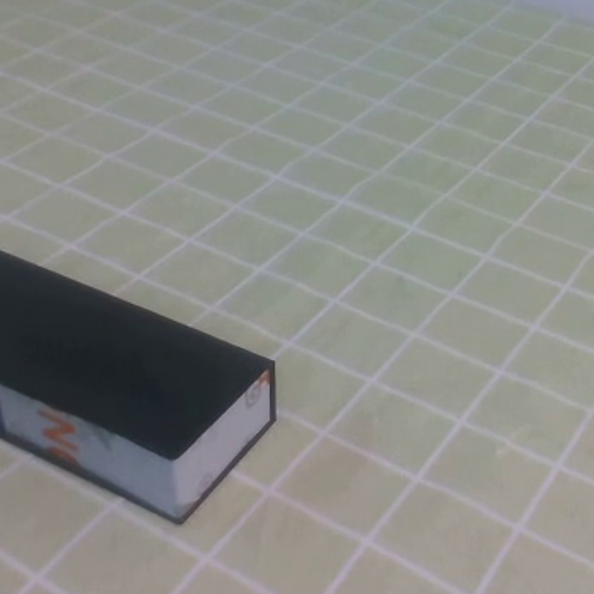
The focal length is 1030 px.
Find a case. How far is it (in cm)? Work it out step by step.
Location: (70, 372)
Endpoints: (39, 456), (105, 295)
Span in the image = sqrt((105 - 39)^2 + (456 - 295)^2) = 174 px
Real span: about 7.4 cm
Depth = focal length * real span / span in the image = 1030 * 7.4 / 174 = 43.8 cm
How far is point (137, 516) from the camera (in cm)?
42.3
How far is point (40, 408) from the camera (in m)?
0.422
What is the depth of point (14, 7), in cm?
83.2
